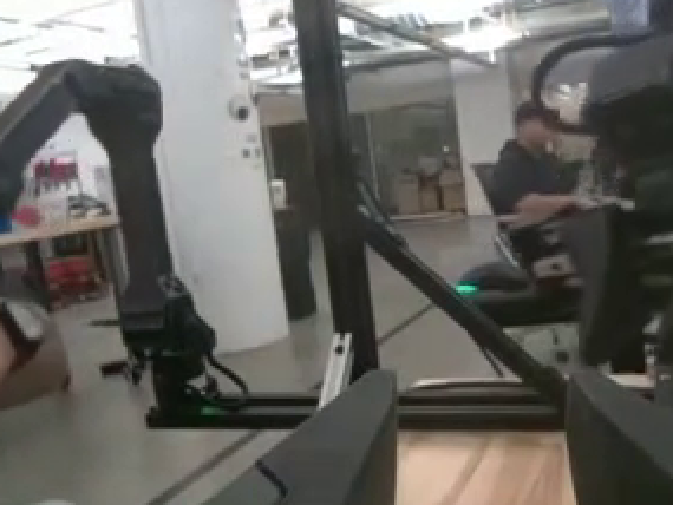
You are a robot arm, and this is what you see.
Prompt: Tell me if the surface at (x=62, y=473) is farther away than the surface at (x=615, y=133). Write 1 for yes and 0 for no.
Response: 1

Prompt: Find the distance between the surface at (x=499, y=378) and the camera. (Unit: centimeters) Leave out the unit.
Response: 86.8

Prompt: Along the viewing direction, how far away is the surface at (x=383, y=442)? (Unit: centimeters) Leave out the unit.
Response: 8.5

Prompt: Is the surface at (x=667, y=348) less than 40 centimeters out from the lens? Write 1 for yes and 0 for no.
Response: 1

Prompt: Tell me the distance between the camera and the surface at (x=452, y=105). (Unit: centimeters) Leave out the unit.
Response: 491.3

